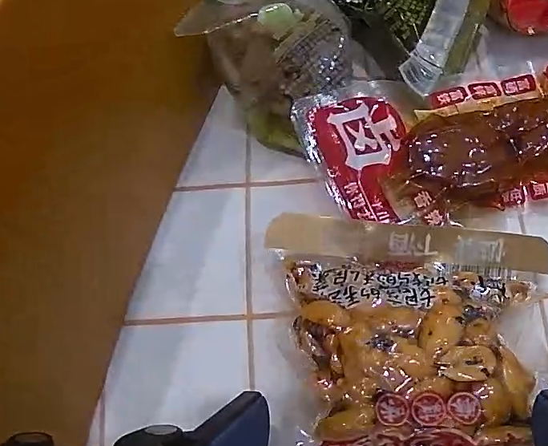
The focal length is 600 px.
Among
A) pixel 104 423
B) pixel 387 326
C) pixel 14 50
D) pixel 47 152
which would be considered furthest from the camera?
pixel 104 423

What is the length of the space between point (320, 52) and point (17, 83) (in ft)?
0.369

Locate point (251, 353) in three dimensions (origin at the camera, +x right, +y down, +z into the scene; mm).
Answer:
(-8, 39, 179)

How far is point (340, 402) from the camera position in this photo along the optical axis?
0.146m

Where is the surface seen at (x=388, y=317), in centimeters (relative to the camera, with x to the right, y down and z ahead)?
(2.9, 2.4, 15.1)

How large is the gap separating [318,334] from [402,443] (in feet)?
0.116

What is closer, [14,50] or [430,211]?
[14,50]

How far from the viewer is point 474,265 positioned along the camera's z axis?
16.1cm

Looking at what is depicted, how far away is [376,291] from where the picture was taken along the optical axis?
0.511 feet

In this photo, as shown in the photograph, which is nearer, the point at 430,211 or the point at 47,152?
the point at 47,152

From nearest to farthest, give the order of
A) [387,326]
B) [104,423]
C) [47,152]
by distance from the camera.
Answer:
[47,152] → [387,326] → [104,423]

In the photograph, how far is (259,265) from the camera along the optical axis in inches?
7.61

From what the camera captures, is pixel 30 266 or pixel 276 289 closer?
pixel 30 266

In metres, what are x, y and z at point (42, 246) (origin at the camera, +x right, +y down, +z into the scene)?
(-0.053, 0.005, 0.128)

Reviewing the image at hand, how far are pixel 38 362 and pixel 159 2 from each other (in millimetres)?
98

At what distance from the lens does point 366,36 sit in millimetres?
224

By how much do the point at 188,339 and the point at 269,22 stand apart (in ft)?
0.331

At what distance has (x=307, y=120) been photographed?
0.626 feet

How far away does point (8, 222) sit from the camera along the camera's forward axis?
0.370ft

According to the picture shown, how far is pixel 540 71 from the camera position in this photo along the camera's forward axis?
23.1 cm

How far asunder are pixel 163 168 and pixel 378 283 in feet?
0.267

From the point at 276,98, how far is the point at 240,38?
26mm

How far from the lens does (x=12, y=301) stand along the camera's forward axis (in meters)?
0.119
